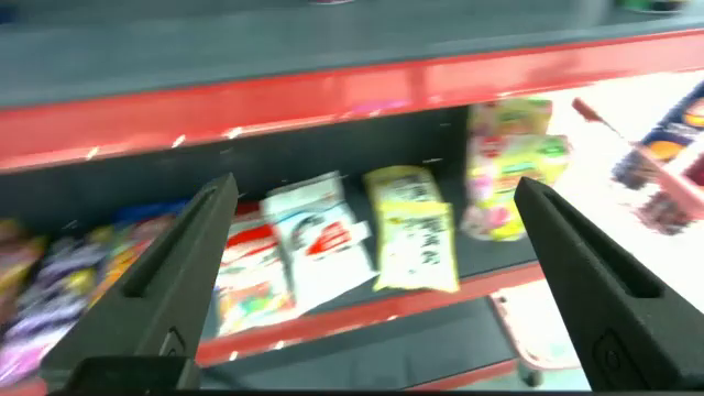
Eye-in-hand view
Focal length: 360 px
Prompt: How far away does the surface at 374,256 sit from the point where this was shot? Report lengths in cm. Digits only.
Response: 64.6

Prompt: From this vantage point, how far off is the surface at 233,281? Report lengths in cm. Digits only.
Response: 58.4

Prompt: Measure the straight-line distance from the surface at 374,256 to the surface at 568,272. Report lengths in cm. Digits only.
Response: 55.2

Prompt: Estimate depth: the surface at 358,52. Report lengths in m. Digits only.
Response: 0.285

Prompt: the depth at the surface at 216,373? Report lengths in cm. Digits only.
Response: 88.0

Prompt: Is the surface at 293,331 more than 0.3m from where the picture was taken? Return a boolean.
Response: true

